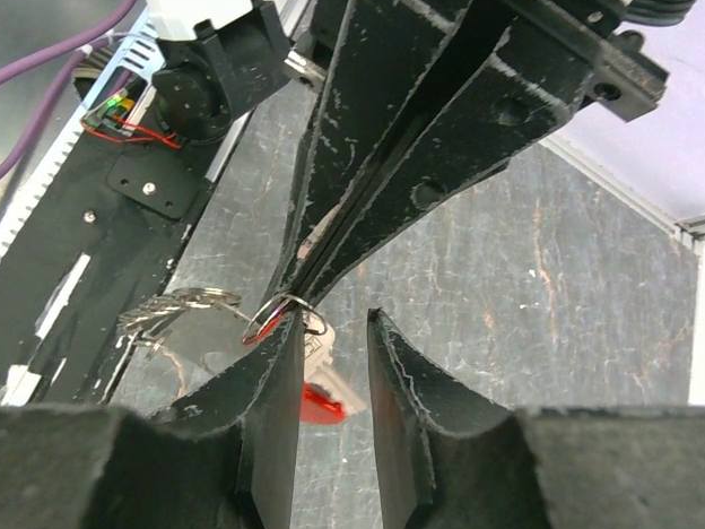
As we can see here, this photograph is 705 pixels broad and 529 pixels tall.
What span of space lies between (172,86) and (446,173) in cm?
29.2

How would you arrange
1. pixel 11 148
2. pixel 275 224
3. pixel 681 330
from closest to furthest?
pixel 11 148
pixel 275 224
pixel 681 330

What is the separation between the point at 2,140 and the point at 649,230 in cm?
80.2

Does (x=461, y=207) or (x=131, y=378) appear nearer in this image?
(x=131, y=378)

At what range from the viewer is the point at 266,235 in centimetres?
46.2

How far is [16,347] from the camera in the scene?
0.353 m

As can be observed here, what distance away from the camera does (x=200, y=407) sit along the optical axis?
7.6cm

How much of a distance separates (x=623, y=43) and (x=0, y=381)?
0.417 metres

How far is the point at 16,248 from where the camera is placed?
0.364 m

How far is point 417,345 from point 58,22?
44.7cm

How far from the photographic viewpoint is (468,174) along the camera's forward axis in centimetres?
12.0

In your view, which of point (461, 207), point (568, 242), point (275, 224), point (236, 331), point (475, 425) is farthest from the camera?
point (568, 242)

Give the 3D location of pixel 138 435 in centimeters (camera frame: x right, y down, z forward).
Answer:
(-1.7, 1.3, 3.8)

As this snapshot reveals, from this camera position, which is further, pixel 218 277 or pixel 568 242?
pixel 568 242

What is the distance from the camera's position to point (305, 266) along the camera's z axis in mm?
148

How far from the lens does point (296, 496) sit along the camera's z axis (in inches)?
16.81

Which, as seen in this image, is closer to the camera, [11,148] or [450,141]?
[450,141]

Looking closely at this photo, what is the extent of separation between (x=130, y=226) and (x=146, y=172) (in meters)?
0.049

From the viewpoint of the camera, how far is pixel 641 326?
680mm

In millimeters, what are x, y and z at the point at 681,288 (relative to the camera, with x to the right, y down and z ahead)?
(494, 36, 739)

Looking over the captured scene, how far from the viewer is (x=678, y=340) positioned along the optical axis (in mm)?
710

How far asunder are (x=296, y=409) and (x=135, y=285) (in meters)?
0.325

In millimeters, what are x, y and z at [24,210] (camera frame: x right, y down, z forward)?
(-258, -42, 374)
